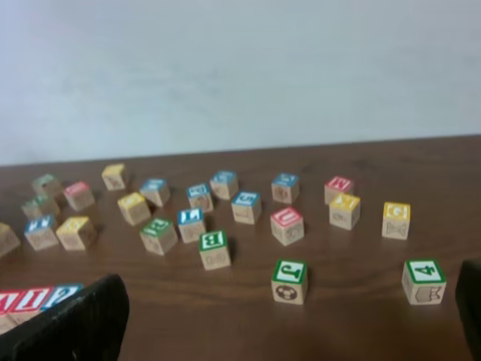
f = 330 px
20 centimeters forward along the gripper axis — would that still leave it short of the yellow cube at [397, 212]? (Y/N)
Y.
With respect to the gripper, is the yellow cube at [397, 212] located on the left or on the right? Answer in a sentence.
Relative to the gripper, the yellow cube at [397, 212] is on the right.
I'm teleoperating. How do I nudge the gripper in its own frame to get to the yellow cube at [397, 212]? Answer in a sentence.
In the gripper's frame, the offset from the fingertips to the yellow cube at [397, 212] is 13.3 centimeters to the right, 12.4 centimeters down and 26.3 centimeters forward.
